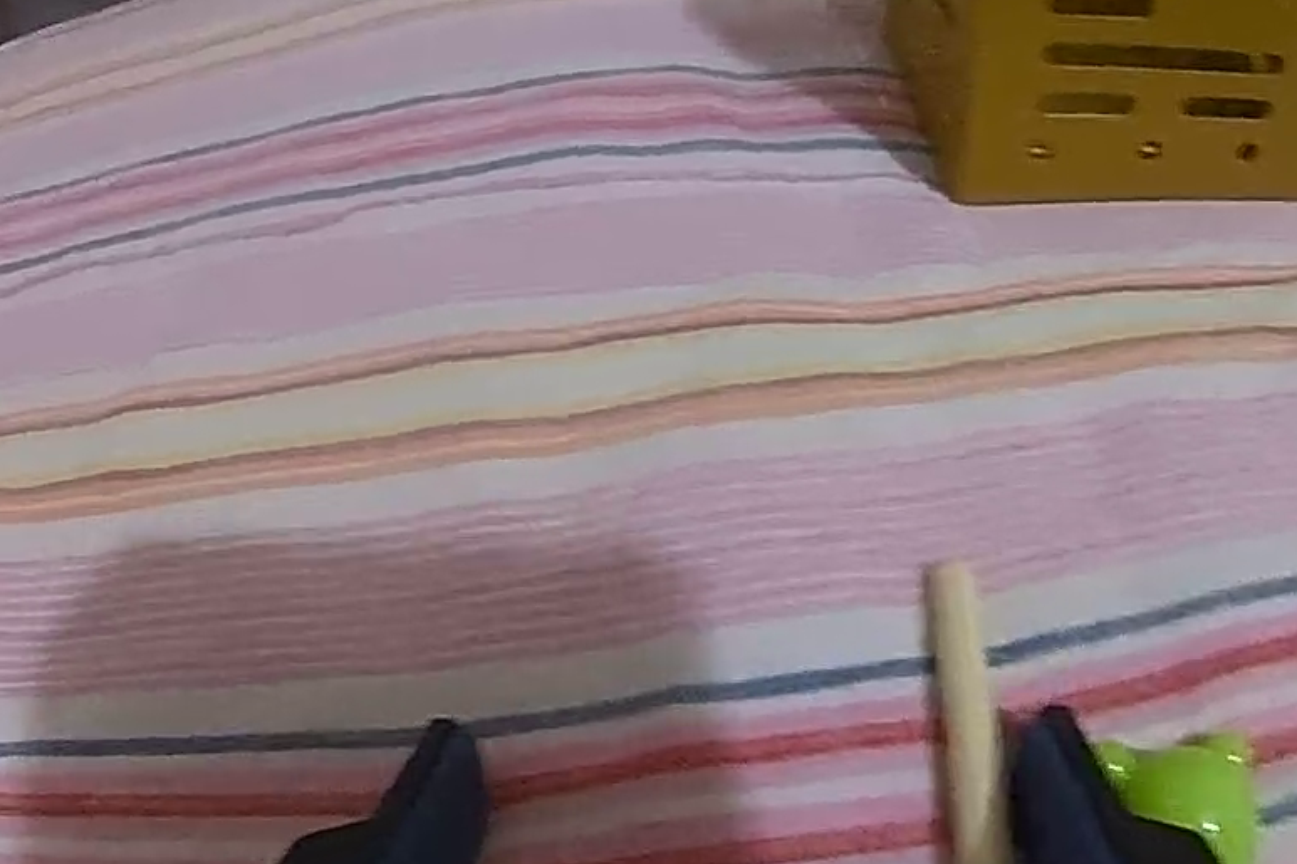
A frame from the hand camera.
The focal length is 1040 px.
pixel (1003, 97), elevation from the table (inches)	0.7
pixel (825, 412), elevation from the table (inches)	0.0
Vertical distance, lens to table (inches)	4.6
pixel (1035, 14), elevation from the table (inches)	1.4
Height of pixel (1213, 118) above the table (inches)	0.6
